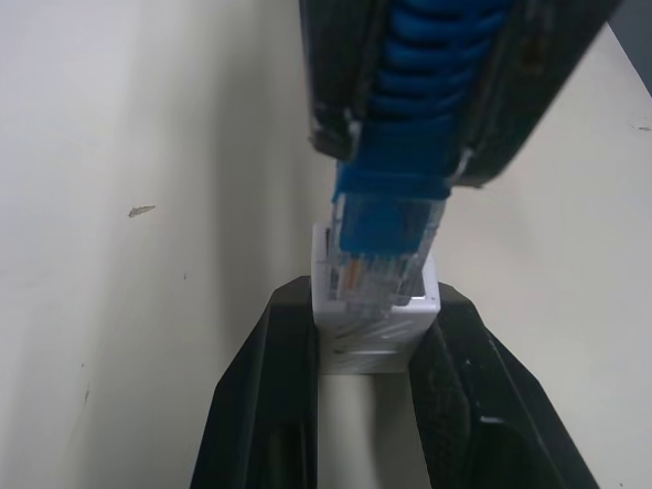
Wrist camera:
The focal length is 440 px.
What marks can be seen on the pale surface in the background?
It has a few small dark scuffs or chips scattered across it.
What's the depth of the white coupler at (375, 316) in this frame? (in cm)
~7.0 centimetres
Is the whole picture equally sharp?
No, the image is rather soft overall, and the dark jaws at the top are noticeably blurry.
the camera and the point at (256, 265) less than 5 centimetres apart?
no
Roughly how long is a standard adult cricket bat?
A little under one metre
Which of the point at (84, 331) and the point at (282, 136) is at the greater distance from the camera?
the point at (282, 136)
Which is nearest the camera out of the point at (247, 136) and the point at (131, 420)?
the point at (131, 420)
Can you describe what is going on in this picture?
A blue cable with a clear plug on its end is held by dark jaws at the top, with the plug lined up at a small white block. Another pair of black jaws grips the white block from below. Behind them is a plain, pale surface with a few marks.
